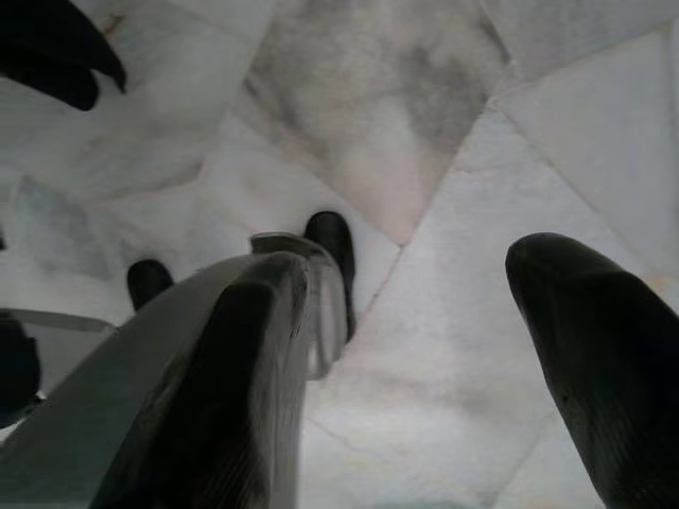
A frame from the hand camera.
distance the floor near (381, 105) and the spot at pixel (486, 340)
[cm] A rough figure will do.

Roughly 37 cm.

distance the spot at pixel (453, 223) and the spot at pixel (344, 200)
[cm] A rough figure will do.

Roughly 16 cm.

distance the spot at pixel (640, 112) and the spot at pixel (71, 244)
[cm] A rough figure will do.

Roughly 82 cm.

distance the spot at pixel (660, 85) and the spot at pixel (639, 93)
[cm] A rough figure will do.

Roughly 3 cm.

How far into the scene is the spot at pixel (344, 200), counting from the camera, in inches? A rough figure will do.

Roughly 24 in.

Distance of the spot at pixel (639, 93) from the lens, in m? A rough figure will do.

Roughly 0.57 m.

